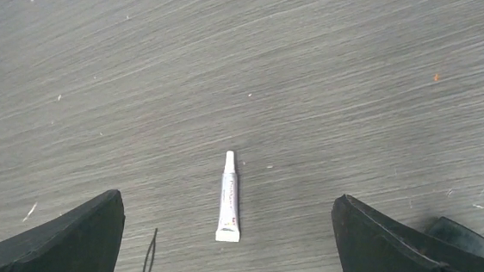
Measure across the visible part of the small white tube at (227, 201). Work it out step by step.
Actual size ≈ 7.0 cm
Edges: (227, 152), (227, 241)
Apparent size = 241 - 152 = 89 px
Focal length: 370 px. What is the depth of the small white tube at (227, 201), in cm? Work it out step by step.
Distance from the camera = focal length * actual size / apparent size = 370 * 7.0 / 89 = 29.1 cm
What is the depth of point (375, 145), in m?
0.268
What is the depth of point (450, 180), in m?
0.246
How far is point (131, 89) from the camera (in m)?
0.361
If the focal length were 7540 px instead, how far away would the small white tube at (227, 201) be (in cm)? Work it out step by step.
Distance from the camera = focal length * actual size / apparent size = 7540 * 7.0 / 89 = 593.0 cm
